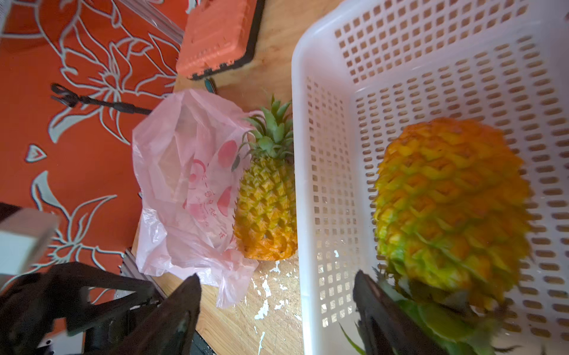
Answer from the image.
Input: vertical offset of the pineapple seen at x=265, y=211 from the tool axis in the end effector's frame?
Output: Down by 2.5 inches
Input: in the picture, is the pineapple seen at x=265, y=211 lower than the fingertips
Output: No
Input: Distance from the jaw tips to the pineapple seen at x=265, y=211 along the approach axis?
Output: 5.5 inches
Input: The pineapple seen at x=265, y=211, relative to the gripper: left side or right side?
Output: Left
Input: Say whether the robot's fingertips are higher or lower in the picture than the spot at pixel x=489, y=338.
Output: Higher
